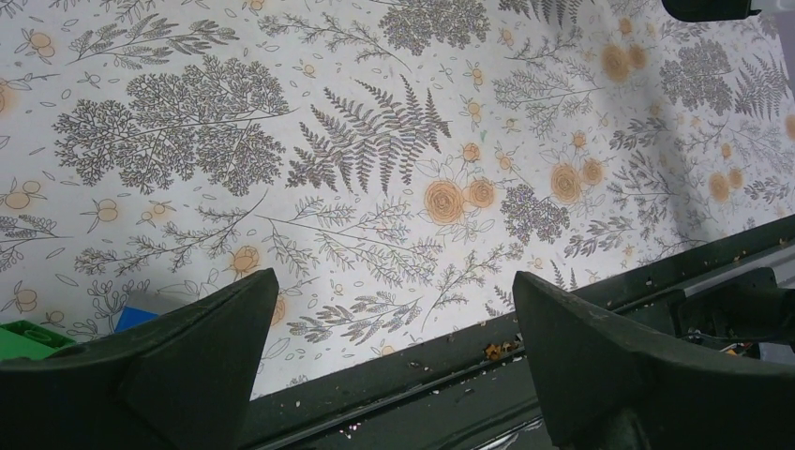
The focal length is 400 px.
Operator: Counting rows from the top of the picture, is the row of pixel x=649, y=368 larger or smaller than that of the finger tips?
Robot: Larger.
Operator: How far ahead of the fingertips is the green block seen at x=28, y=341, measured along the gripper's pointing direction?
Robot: Roughly 13 millimetres.
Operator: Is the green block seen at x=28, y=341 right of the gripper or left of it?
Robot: Left.
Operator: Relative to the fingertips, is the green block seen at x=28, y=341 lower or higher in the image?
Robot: Lower.
